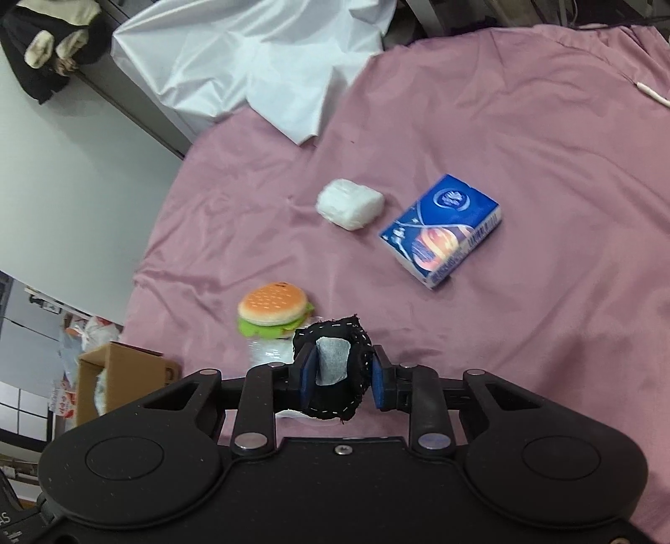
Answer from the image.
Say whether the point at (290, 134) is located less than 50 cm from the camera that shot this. yes
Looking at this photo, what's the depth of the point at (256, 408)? 7.0 cm
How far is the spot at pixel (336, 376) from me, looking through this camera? 13.1 cm
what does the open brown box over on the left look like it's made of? it looks like it's made of cardboard.
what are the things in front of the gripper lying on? they're lying on a wrinkled pinkish-purple cloth.
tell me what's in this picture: a black gripper holds a dark cloth-like item with a pale middle, near a burger-shaped object, a blue box and a crumpled white lump on a pinkish cloth.
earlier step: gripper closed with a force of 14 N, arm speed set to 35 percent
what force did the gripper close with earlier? 14 N
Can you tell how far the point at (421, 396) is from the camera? 7.8 cm
